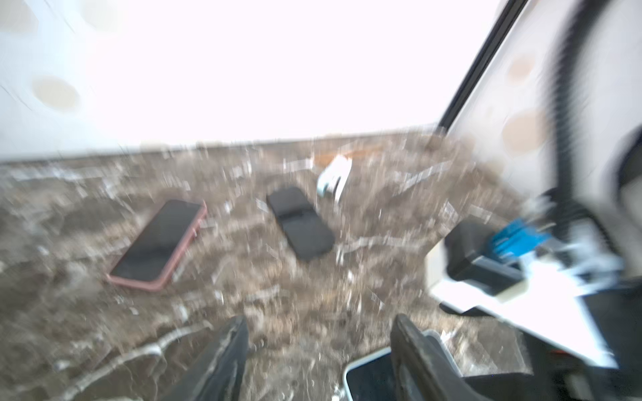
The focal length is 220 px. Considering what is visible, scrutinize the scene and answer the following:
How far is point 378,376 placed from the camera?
0.896 ft

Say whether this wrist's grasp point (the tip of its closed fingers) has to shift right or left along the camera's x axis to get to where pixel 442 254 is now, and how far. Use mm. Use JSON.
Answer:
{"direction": "right", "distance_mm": 80}

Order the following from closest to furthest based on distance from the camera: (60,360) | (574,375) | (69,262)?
(574,375), (60,360), (69,262)

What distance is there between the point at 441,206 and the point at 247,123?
49.1cm

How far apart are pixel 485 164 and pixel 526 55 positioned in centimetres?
27.6

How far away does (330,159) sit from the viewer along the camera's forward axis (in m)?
0.551

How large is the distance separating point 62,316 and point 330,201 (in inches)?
15.83

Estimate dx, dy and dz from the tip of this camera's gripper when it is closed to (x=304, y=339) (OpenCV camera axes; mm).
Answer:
(-17, 120, 200)

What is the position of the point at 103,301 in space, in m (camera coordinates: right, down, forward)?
(-0.272, 0.121, 0.285)

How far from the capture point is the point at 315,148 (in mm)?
571

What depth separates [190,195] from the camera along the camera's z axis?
41.3 cm

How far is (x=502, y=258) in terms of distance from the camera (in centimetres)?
13.2

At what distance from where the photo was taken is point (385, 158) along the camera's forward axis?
23.34 inches

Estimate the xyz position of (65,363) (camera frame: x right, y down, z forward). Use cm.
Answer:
(-27.2, 16.5, 24.2)

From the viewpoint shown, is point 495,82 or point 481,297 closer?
point 481,297

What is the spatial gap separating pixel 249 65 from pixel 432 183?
0.488 meters

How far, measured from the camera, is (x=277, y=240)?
0.382m

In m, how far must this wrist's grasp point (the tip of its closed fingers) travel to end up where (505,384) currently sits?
0.148

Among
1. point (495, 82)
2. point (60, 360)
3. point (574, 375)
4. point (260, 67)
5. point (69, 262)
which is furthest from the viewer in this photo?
point (495, 82)

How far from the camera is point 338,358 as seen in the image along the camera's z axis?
0.941ft

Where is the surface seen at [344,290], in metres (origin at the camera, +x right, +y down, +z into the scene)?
(0.040, 0.130, 0.344)

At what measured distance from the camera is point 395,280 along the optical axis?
36.9 cm

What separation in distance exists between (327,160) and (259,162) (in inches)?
6.25

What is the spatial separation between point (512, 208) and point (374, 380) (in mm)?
520

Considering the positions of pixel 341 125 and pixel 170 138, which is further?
pixel 341 125

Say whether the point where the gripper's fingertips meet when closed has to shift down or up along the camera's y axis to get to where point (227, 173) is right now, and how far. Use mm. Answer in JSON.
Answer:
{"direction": "up", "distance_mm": 102}

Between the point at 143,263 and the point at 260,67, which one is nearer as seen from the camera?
the point at 143,263
